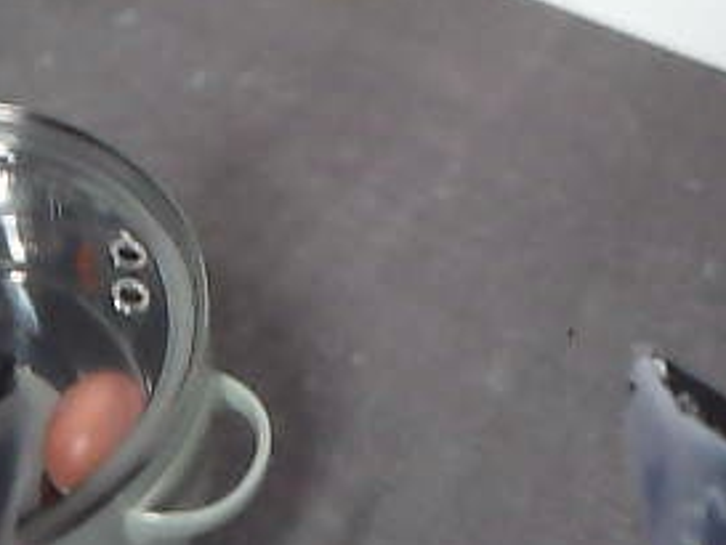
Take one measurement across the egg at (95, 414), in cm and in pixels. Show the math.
Actual size ~ 5.2 cm
Endpoints: (48, 474), (126, 376)
Size in the image = sqrt((126 - 48)**2 + (474 - 376)**2) = 125 px
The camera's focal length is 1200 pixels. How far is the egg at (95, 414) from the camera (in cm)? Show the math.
Distance = focal length * actual size / size in the image = 1200 * 5.2 / 125 = 49.9 cm
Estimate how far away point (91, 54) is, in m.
0.808
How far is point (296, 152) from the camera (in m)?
0.763
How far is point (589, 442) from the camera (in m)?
0.631
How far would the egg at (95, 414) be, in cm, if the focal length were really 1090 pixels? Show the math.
Distance = focal length * actual size / size in the image = 1090 * 5.2 / 125 = 45.3 cm
